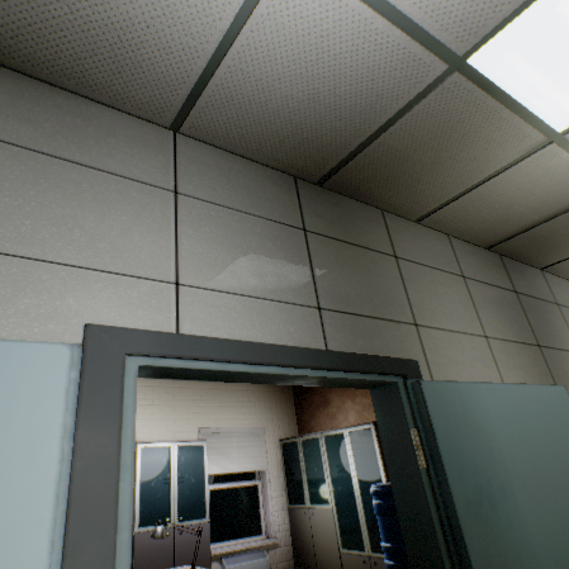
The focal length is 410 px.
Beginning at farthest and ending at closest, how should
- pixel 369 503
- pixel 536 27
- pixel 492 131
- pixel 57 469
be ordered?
pixel 369 503, pixel 492 131, pixel 536 27, pixel 57 469

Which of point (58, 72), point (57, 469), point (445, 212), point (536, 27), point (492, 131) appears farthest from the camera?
point (445, 212)

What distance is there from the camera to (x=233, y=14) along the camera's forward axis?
154 cm

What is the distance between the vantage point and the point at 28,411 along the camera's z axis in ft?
3.29

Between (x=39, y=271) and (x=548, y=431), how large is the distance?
2.97 meters

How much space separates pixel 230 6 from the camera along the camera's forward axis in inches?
59.6

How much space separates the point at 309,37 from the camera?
1693 mm

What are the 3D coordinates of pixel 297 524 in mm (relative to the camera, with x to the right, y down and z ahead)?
(159, 3872, 6850)

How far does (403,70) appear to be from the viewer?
1931 mm

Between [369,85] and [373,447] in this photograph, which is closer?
[369,85]

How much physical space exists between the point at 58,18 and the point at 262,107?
3.12 feet

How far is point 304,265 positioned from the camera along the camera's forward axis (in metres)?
2.25

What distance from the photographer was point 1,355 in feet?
3.33

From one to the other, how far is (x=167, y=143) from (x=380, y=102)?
3.61 feet

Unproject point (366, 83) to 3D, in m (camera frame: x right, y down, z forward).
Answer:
(0.38, -0.97, 1.96)

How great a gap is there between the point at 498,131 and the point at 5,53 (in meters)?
2.52

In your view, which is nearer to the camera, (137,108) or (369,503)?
(137,108)

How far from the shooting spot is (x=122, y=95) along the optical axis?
1.78 m

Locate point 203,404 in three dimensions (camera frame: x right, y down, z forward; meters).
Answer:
(-1.43, 2.05, 6.95)

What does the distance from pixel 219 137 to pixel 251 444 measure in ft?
20.4

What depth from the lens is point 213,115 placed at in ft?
6.49

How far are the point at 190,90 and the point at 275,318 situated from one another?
1.15m

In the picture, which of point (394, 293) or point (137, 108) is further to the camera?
point (394, 293)
